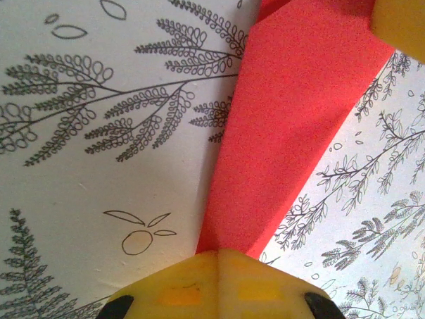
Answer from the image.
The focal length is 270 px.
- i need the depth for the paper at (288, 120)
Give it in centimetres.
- about 8.8 cm
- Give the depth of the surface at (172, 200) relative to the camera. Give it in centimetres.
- about 7.9 cm
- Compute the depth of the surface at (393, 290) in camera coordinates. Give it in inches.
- about 7.4 in
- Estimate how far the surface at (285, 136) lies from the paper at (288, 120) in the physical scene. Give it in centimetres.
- about 0.5 cm
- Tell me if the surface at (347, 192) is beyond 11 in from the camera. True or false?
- false
